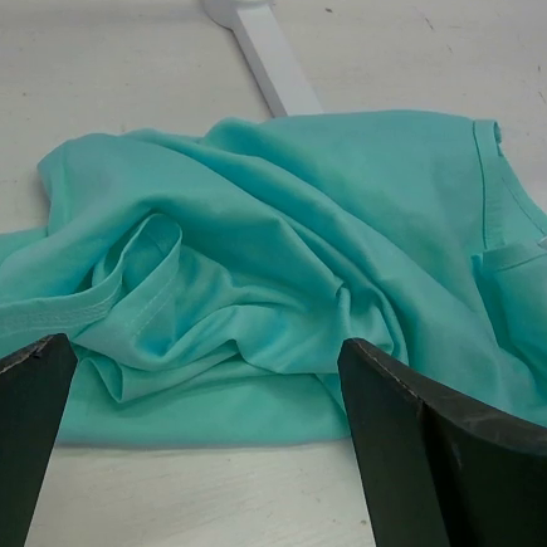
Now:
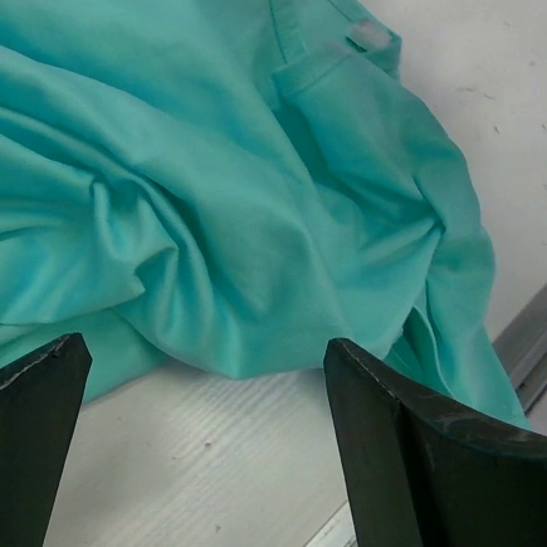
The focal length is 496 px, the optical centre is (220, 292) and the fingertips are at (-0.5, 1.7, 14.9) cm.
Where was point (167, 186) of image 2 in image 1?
[398, 301]
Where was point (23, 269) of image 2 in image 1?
[272, 330]
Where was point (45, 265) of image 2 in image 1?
[286, 333]
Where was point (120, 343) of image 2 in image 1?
[319, 408]
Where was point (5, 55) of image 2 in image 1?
[316, 193]
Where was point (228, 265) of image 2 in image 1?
[427, 369]
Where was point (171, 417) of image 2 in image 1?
[341, 485]
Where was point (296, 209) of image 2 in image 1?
[491, 346]
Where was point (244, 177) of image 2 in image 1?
[455, 312]
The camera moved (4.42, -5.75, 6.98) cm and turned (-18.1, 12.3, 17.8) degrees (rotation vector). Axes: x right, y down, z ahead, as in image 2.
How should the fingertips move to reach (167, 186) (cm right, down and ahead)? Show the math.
Match in image 1: (398, 301)
Lens distortion: small
With the camera's turn undone = (398, 301) rotated by (18.1, -12.3, -17.8) degrees = (262, 105)
Parallax in x = 262 - 167 = 95 px
Pixels from centre = 262 - 220 = 42 px
Depth = (focal length · move right - pixels from centre · move ahead) / parallax = (496 · 4.42 - 42 · 6.98) / 95 = (2192.32 - 293.16) / 95 = 1899.16 / 95 = 20.0 cm
Right of the camera = (x - centre x) · depth / focal length = (167 - 220) · 20.0 / 496 = -2.1 cm
Down from the camera = (y - centre y) · depth / focal length = (186 - 292) · 20.0 / 496 = -4.3 cm
Offset = (right, down, depth) - fingertips = (-2.1, -4.3, 20.0) - (-0.5, 1.7, 14.9) = (-1.6, -6.0, 5.1) cm
Between the fingers? no
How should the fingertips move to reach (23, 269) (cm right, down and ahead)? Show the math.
Match in image 1: (272, 330)
Lens distortion: small
With the camera's turn undone = (272, 330) rotated by (18.1, -12.3, -17.8) degrees = (150, 171)
Parallax in x = 150 - 23 = 127 px
Pixels from centre = 150 - 220 = -70 px
Depth = (focal length · move right - pixels from centre · move ahead) / parallax = (496 · 4.42 - (-70) · 6.98) / 127 = (2192.32 - (-488.6)) / 127 = 2680.92 / 127 = 21.1 cm
Right of the camera = (x - centre x) · depth / focal length = (23 - 220) · 21.1 / 496 = -8.4 cm
Down from the camera = (y - centre y) · depth / focal length = (269 - 292) · 21.1 / 496 = -1.0 cm
Offset = (right, down, depth) - fingertips = (-8.4, -1.0, 21.1) - (-0.5, 1.7, 14.9) = (-7.9, -2.7, 6.2) cm
Between the fingers? no
